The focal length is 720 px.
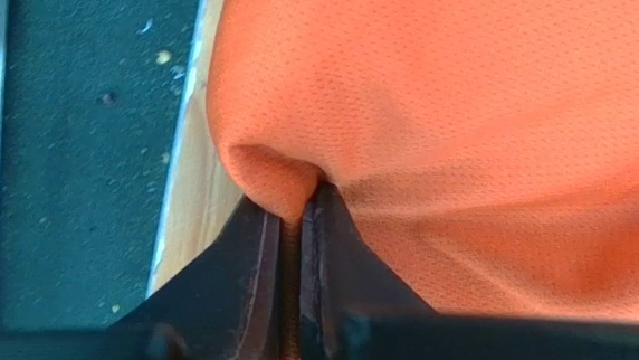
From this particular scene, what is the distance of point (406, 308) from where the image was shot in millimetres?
85

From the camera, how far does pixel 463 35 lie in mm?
133

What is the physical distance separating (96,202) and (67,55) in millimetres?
38

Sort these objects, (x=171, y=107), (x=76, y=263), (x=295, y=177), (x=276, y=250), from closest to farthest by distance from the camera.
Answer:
(x=276, y=250) < (x=295, y=177) < (x=171, y=107) < (x=76, y=263)

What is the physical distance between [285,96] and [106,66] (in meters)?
0.046

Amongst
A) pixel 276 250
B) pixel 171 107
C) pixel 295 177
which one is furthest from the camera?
pixel 171 107

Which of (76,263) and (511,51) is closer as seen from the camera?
(511,51)

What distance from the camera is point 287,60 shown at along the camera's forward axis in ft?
0.410

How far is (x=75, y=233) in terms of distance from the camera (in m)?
0.172

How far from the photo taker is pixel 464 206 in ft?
0.501

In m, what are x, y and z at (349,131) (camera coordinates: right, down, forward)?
(0.005, -0.009, 0.133)

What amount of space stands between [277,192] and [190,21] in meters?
0.043

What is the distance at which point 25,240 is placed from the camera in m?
0.172

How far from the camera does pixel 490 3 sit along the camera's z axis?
0.131 m

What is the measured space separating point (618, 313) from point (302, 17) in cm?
9.6

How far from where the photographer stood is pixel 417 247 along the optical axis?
0.155 m

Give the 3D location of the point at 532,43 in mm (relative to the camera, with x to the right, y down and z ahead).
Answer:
(40, -26, 136)

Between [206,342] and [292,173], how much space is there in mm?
59

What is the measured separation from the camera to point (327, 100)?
0.424ft

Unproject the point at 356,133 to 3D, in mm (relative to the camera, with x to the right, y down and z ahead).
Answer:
(7, -9, 134)

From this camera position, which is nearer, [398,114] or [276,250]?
[276,250]

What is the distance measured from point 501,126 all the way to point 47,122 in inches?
3.78

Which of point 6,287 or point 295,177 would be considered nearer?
point 295,177
